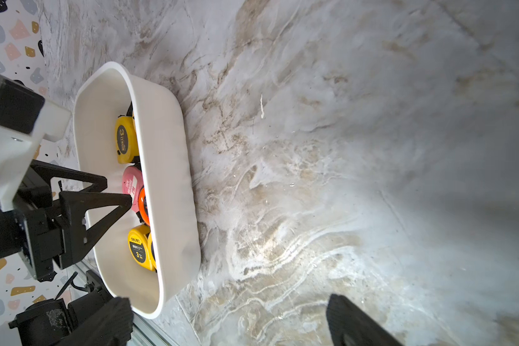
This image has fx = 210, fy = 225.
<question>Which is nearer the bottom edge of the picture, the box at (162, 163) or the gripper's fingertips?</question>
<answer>The gripper's fingertips.</answer>
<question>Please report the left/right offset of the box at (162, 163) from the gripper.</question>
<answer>2.6 inches left.</answer>
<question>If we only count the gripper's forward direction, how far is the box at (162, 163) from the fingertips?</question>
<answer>About 4.9 inches.</answer>
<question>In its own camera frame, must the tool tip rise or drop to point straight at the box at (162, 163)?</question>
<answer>Up.</answer>
